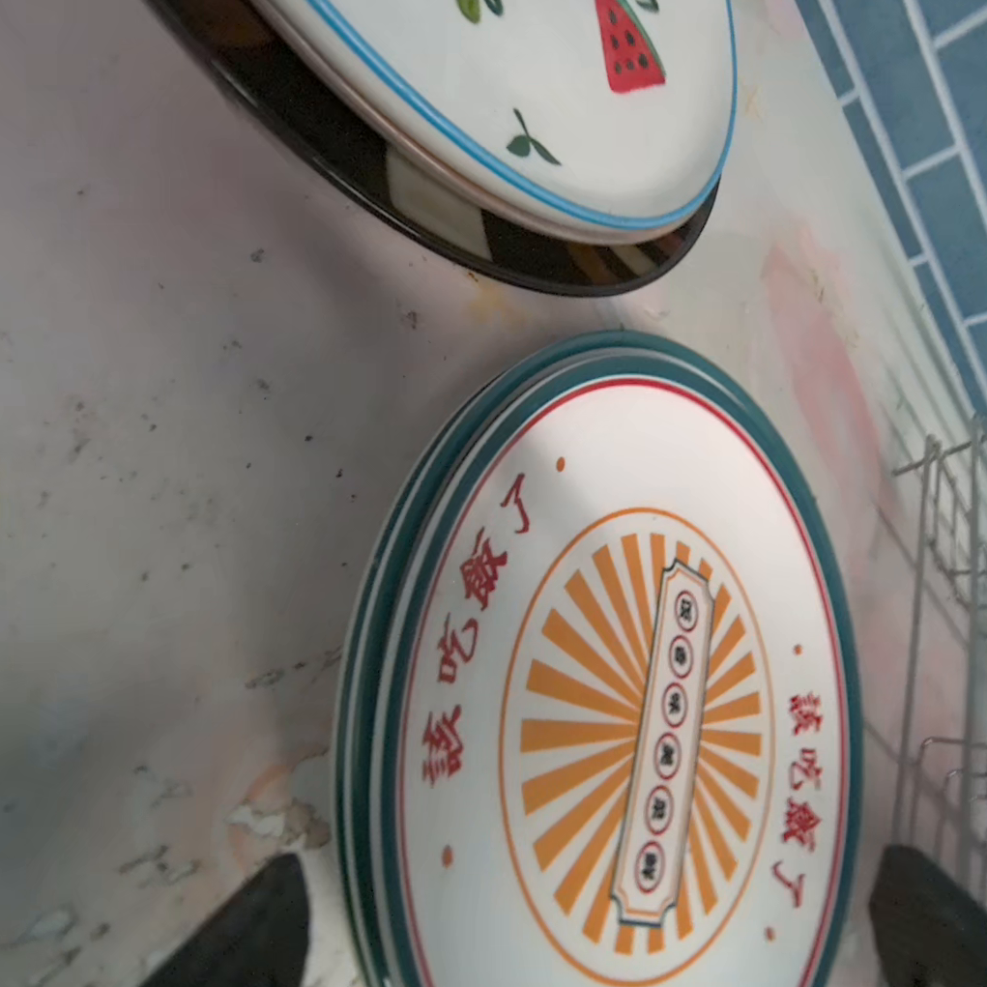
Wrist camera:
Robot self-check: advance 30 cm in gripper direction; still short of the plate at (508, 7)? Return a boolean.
false
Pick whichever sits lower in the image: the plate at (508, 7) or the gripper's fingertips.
The gripper's fingertips are lower in the image.
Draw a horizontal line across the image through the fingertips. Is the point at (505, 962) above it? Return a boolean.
False.
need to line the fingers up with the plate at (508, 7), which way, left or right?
The plate at (508, 7)? left.
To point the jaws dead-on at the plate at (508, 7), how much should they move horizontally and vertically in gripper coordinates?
Move 1.8 cm left and 11.9 cm up.
